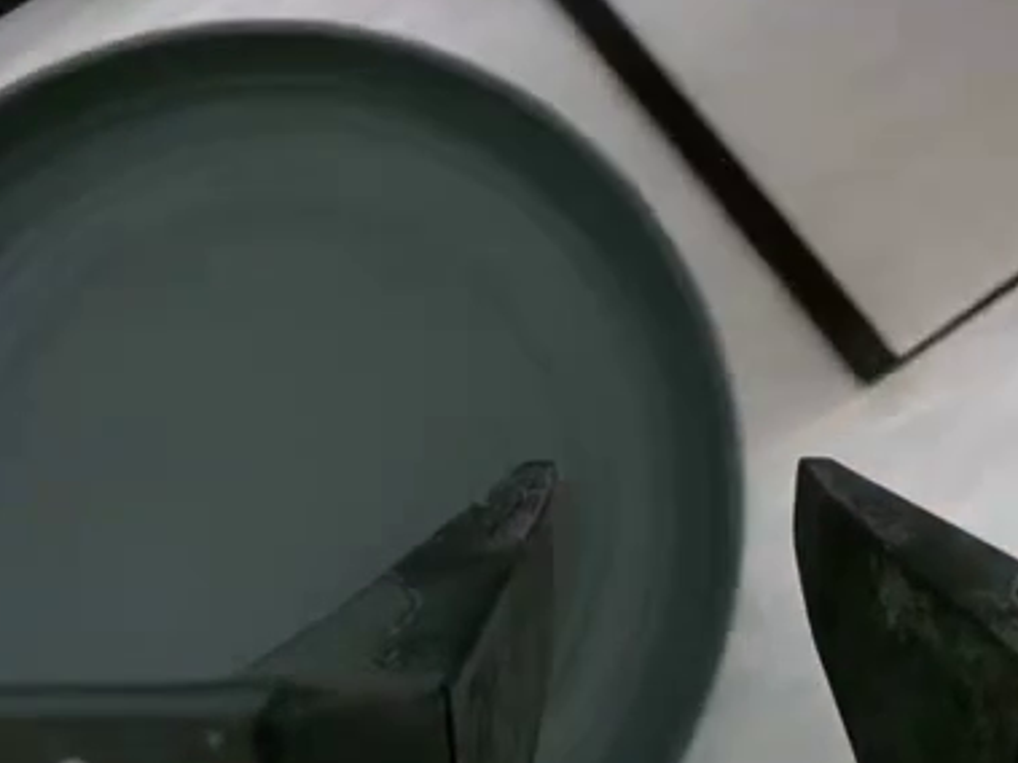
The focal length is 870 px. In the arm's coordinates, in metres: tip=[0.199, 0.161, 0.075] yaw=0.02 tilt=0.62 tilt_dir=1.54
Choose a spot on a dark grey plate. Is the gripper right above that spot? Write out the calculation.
Dark grey plate: at (143, 369)
Where the gripper would land: (638, 539)
Gap right in the picture: about -0.112 m
Gap up in the picture: about 0.038 m
Picture right, in the arm's axes = (cos(yaw), sin(yaw)) = (cos(0.02), sin(0.02)) = (1.000, 0.020)
Picture up, in the arm's axes = (-sin(yaw), cos(yaw)) = (-0.020, 1.000)
Move = gap right * picture right + gap up * picture up = -0.112 * (1.000, 0.020) + 0.038 * (-0.020, 1.000) = (-0.113, 0.036) m
New position = tip + move = (0.199, 0.161) + (-0.113, 0.036) = (0.086, 0.197) m
Length of the move = sqrt((-0.113)^2 + 0.036^2) = 0.119 m
Lined up (within 0.02 m)? 0.119 >= 0.02, so no
